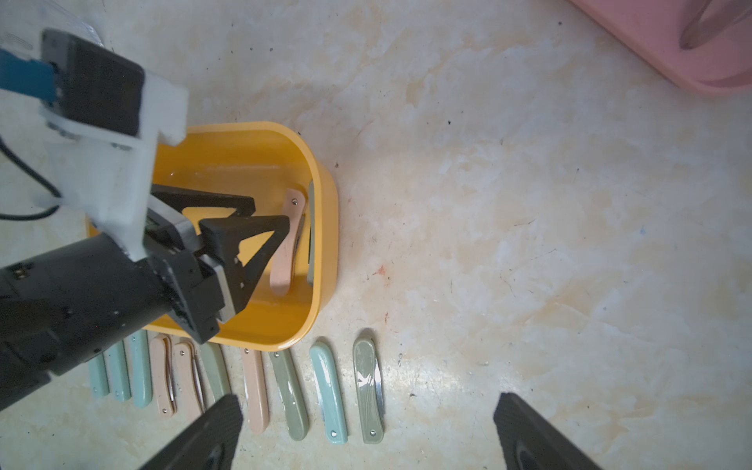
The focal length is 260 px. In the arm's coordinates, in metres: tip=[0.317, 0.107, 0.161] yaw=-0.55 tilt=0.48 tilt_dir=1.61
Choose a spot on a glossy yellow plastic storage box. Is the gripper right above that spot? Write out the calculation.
Glossy yellow plastic storage box: at (246, 159)
Spot straight below the gripper: (418, 293)
Offset right in the image ≈ -0.169 m
Offset up in the image ≈ 0.117 m
Image right, in the arm's axes = (cos(yaw), sin(yaw)) = (cos(-0.55), sin(-0.55)) = (0.853, -0.523)
Image up, in the arm's axes = (-sin(yaw), cos(yaw)) = (0.523, 0.853)
Move = offset right * image right + offset up * image up = -0.169 * (0.853, -0.523) + 0.117 * (0.523, 0.853) = (-0.083, 0.188) m
New position = tip + move = (0.317, 0.107) + (-0.083, 0.188) = (0.234, 0.295) m
Length of the move = sqrt((-0.083)^2 + 0.188^2) = 0.206 m
Lined up (within 0.02 m)? 0.206 >= 0.02, so no
